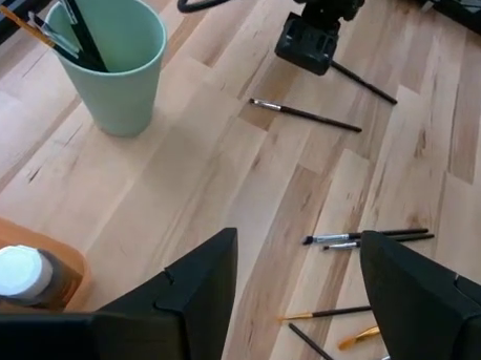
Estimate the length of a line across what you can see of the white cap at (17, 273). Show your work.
Actual span ≈ 2.8 cm
Edges: (17, 246), (17, 298)
Apparent span = 298 - 246 = 52 px
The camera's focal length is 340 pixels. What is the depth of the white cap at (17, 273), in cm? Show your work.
Depth = focal length * actual span / apparent span = 340 * 2.8 / 52 = 18.3 cm
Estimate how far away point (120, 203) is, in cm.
30.8
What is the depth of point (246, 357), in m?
0.29
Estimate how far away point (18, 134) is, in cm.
30.5
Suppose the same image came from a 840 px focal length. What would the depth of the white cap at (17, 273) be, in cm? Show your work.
Depth = focal length * actual span / apparent span = 840 * 2.8 / 52 = 45.2 cm
